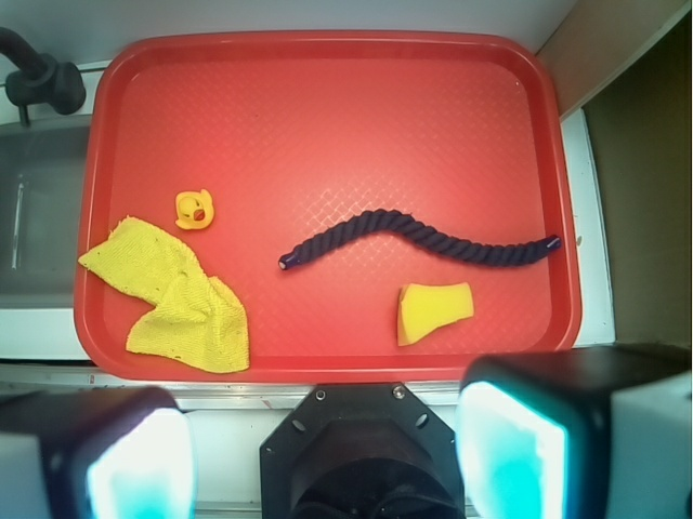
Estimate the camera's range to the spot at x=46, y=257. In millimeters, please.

~316 mm.

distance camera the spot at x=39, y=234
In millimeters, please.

~318 mm.

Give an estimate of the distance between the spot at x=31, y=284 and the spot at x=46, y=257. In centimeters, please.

~2.9 cm.

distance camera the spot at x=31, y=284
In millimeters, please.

~313 mm.

